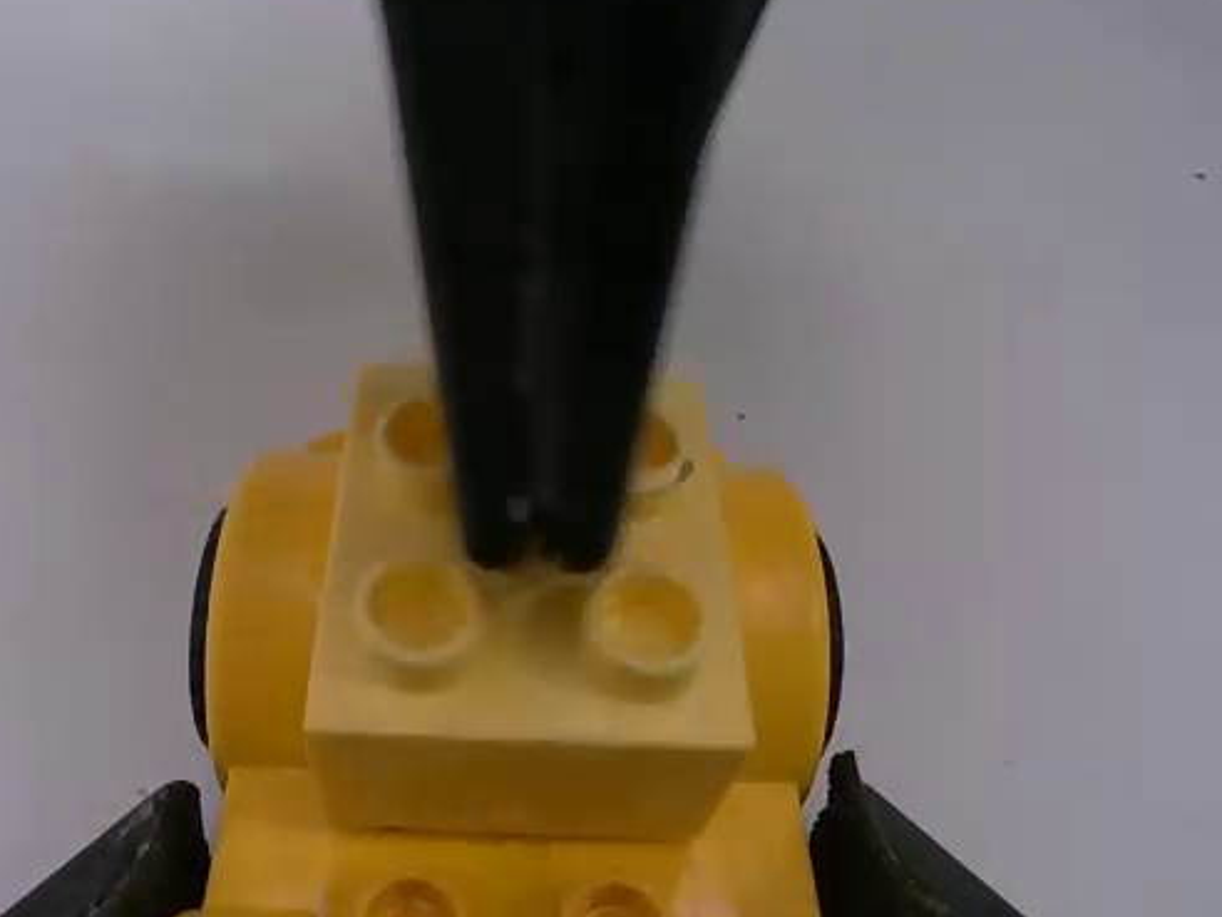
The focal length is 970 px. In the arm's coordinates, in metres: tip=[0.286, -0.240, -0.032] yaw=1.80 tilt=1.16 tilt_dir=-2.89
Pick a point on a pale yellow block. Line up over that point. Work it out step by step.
Pale yellow block: at (530, 756)
Where the gripper would land: (493, 843)
Offset right in the image ≈ 0.004 m
Offset up in the image ≈ -0.005 m (measured parallel to the ground, though from here the point appears above the landing spot)
Image right, in the arm's axes = (cos(yaw), sin(yaw)) = (cos(1.80), sin(1.80)) = (-0.227, 0.974)
Image up, in the arm's axes = (-sin(yaw), cos(yaw)) = (-0.974, -0.227)
Move = offset right · image right + offset up · image up = 0.004 · (-0.227, 0.974) + (-0.005) · (-0.974, -0.227) = (0.004, 0.005) m
Goal = tip + move = (0.286, -0.240) + (0.004, 0.005) = (0.290, -0.235) m
Distance to move = √(0.004² + 0.005²) = 0.006 m
Lined up before moving (within 0.02 m)? 0.006 < 0.02, so yes
